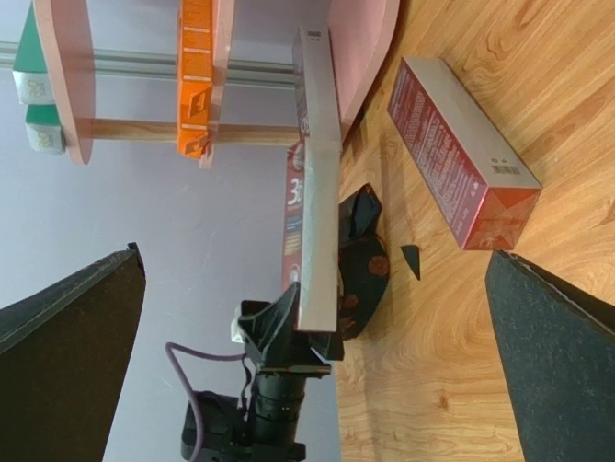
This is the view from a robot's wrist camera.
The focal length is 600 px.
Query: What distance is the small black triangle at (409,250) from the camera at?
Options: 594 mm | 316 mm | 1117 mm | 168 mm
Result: 594 mm
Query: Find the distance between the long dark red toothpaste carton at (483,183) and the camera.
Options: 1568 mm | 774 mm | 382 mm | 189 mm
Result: 382 mm
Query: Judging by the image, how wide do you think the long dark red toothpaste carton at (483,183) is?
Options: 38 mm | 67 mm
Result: 67 mm
